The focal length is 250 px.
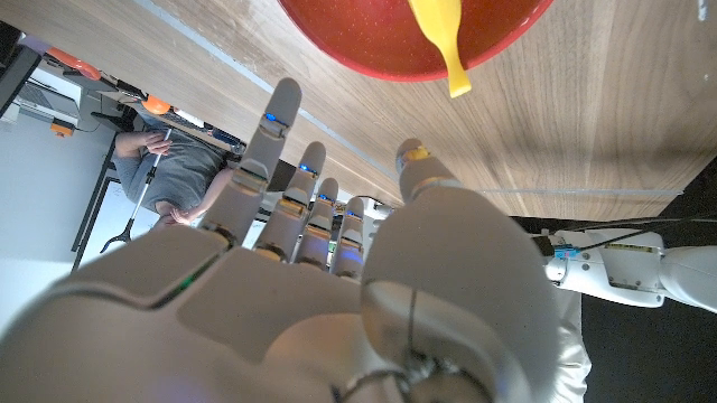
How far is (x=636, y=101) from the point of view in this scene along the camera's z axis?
24.5 centimetres

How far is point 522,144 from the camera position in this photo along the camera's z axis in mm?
362

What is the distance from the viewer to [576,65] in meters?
0.223

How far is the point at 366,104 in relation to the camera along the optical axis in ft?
1.140

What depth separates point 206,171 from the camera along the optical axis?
1.395 m

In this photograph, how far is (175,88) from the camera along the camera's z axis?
0.425 m

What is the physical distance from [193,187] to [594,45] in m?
1.593

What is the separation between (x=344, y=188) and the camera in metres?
0.836

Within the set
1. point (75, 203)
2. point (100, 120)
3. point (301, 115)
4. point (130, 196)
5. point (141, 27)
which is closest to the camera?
point (141, 27)

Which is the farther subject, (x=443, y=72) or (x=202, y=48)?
(x=202, y=48)

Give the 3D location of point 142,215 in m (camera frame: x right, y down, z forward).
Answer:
(-1.262, 0.044, 1.486)

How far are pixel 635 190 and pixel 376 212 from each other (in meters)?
0.619

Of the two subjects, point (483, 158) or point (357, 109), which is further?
point (483, 158)

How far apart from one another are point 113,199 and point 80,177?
0.336 m

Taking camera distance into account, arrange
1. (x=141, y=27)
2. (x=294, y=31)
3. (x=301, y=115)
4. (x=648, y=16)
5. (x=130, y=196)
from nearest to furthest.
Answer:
(x=648, y=16)
(x=294, y=31)
(x=141, y=27)
(x=301, y=115)
(x=130, y=196)

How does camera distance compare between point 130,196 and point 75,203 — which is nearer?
point 130,196

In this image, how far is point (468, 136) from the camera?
36.9 cm

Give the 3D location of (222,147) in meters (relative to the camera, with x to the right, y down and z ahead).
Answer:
(-0.677, -0.288, 1.280)

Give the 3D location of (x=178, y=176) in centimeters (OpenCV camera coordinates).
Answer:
(-93.9, -15.5, 133.2)

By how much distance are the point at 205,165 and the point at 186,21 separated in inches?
50.13

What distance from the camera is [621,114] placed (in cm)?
26.6

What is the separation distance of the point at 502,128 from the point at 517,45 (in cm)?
13.4

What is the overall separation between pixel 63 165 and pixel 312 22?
2.218 metres
